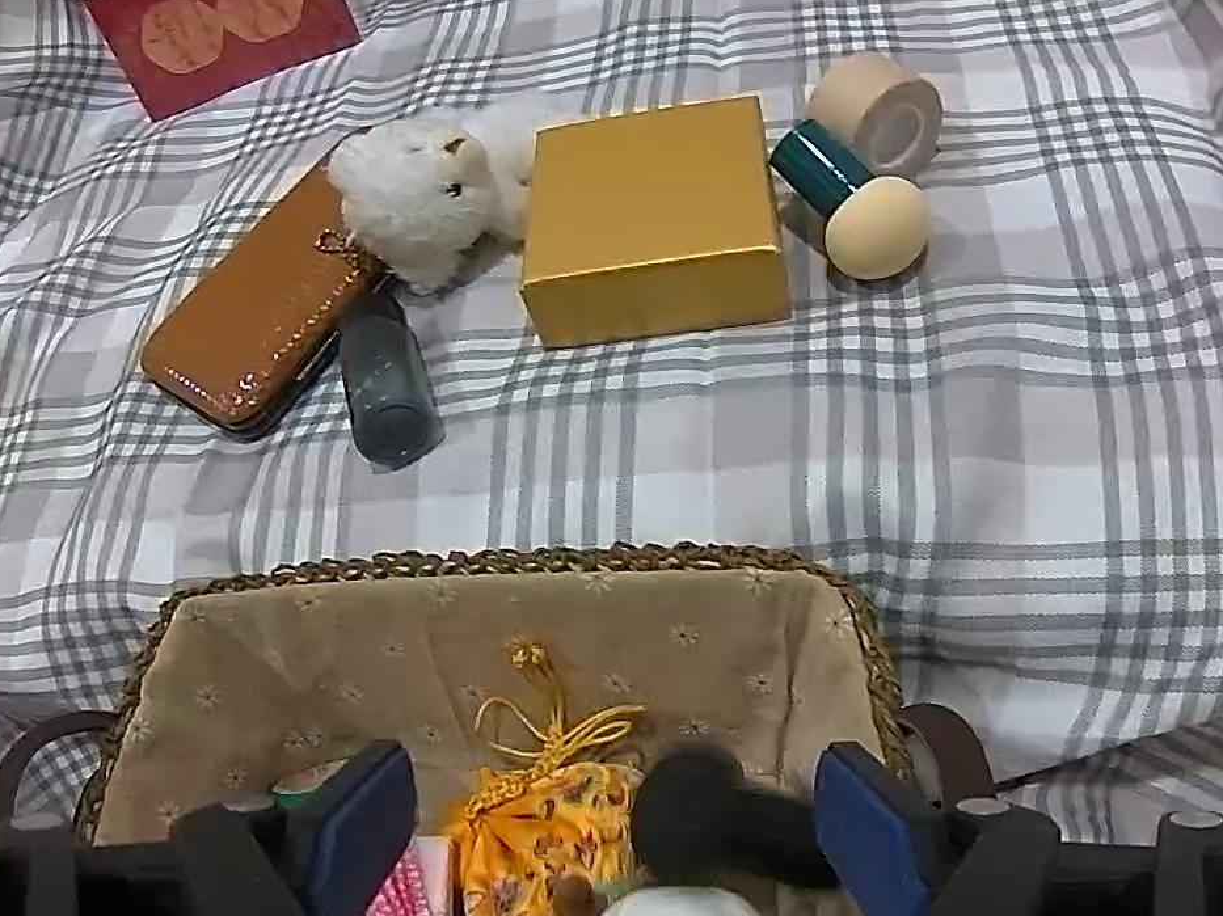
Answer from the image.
A hand reaching in from which edge of the photo is more likely to knock the red box at pixel <223, 7>, right or left? Answer: left
Is the white teddy closer to the image's left edge than to its right edge? Answer: yes
